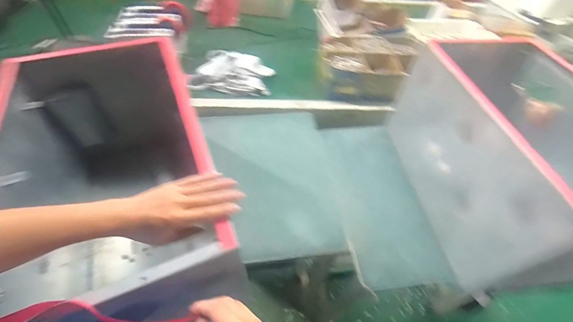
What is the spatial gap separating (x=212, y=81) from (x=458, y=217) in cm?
89.4

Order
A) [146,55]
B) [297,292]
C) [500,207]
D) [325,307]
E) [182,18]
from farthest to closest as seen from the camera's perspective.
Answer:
1. [297,292]
2. [325,307]
3. [182,18]
4. [146,55]
5. [500,207]

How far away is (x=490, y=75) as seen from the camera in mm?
792

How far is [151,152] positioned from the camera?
797mm

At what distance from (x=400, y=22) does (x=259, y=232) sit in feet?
3.331

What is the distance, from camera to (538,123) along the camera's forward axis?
690mm

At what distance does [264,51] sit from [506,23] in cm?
120.8

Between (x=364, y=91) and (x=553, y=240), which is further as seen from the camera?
(x=364, y=91)

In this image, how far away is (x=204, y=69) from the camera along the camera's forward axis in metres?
0.984

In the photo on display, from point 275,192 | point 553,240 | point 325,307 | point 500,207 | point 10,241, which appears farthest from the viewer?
point 325,307

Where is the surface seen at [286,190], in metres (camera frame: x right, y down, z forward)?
(0.001, 0.099, 0.871)

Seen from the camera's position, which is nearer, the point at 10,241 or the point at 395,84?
the point at 10,241

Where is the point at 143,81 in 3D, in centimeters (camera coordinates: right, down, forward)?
(-35.2, -19.5, 64.9)

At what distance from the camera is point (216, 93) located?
1.018m

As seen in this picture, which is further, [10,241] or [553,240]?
[553,240]

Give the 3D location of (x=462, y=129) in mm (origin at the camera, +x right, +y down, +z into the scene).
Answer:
(377, -68, 568)

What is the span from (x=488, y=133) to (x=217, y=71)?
86.7 cm

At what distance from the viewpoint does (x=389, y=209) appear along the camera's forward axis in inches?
30.47

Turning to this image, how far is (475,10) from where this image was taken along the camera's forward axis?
4.608ft

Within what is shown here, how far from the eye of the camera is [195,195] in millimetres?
342

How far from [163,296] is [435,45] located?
708mm

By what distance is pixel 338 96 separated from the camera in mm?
989

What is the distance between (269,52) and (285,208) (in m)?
0.819
